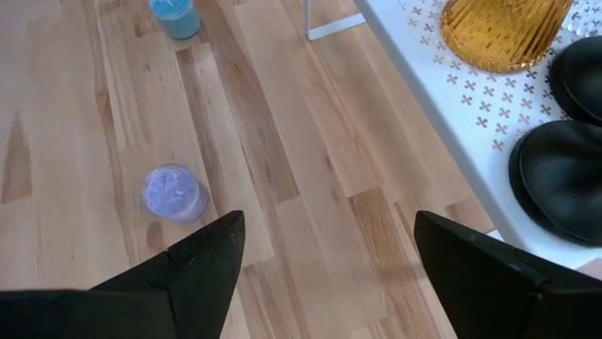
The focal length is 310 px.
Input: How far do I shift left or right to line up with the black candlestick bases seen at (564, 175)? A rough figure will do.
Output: 121 millimeters to the right, approximately.
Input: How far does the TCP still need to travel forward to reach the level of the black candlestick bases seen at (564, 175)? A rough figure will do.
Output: Around 48 millimeters to go.
